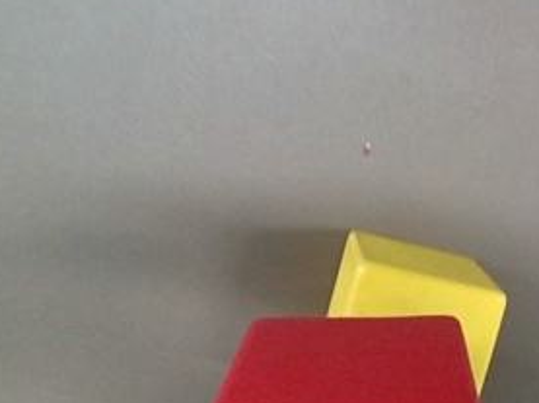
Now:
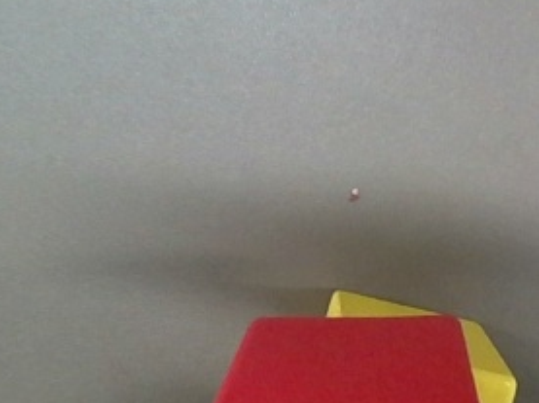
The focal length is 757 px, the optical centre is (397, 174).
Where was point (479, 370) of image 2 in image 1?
[477, 291]
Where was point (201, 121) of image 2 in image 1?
[235, 87]
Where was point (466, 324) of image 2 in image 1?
[464, 261]
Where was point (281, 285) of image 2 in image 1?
[304, 229]
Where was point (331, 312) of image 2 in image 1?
[349, 250]
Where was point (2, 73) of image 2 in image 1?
[63, 45]
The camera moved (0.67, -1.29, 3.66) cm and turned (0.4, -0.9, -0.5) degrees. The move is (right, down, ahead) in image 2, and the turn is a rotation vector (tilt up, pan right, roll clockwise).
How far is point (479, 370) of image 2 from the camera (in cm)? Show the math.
Same point in image 1: (477, 291)
Lens distortion: small
With the camera's turn undone = (477, 291) rotated by (-0.4, 0.9, 0.5) degrees = (488, 297)
Shift in y = 297 - 370 = -73 px
Pixels from centre = 297 - 174 = 123 px
Depth = (focal length * move down - pixels from centre * move ahead) / shift = (757 * (-1.29) - 123 * 3.66) / (-73) = (-976.53 - 450.18) / (-73) = -1426.71 / (-73) = 19.5 cm
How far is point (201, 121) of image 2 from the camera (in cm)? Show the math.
Same point in image 1: (235, 87)
Lens distortion: small
With the camera's turn undone = (235, 87) rotated by (-0.4, 0.9, 0.5) degrees = (248, 91)
Shift in x = 248 - 201 = 47 px
Pixels from centre = 248 - 397 = -149 px
Depth = (focal length * move right - pixels from centre * move ahead) / shift = (757 * 0.67 - (-149) * 3.66) / 47 = (507.19 - (-545.34)) / 47 = 1052.53 / 47 = 22.4 cm
